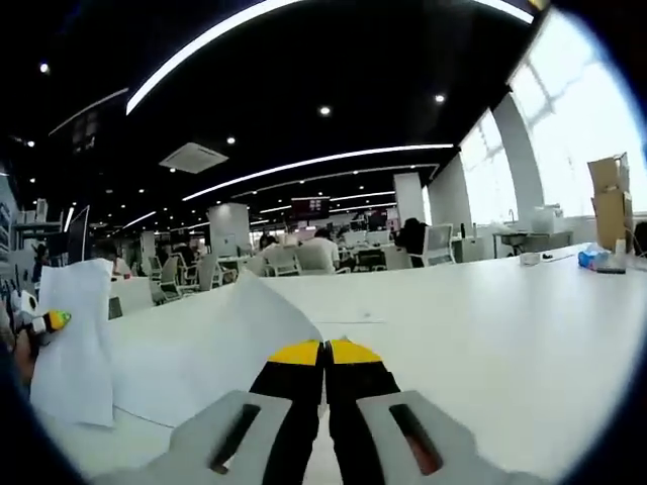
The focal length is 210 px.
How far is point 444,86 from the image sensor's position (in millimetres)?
1907

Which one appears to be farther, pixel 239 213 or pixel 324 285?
pixel 239 213

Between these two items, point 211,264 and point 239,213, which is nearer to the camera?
point 211,264

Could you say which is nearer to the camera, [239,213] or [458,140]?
[458,140]

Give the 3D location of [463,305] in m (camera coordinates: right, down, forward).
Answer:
(0.315, 0.136, 0.391)

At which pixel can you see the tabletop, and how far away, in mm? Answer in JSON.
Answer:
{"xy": [485, 323], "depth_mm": 279}

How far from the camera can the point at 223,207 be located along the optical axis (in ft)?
15.84

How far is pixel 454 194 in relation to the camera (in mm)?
4295

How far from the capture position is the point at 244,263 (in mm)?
3563

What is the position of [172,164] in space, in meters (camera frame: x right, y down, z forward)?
(-2.512, -1.349, 2.693)

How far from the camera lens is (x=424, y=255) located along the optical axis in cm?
227.9

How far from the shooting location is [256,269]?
3.57 meters

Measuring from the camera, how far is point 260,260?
144.00 inches

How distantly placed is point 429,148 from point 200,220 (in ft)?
18.25

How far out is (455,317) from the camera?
0.34 m

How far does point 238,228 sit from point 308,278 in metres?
4.39

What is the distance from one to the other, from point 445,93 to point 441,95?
29.3 cm

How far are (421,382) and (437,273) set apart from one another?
0.66 metres
